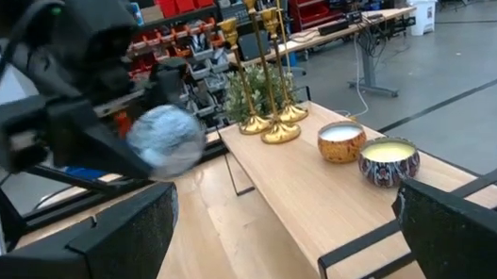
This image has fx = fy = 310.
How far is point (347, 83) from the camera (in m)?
3.73
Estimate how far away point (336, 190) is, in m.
0.35
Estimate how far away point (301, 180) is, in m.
0.38
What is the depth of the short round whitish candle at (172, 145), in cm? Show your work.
Actual span ≈ 5.5 cm
Edges: (149, 111), (188, 169)
Span in the image = √((188 - 149)² + (169 - 111)²) = 70 px
Distance from the camera = focal length · actual span / span in the image = 310 · 5.5 / 70 = 24.4 cm
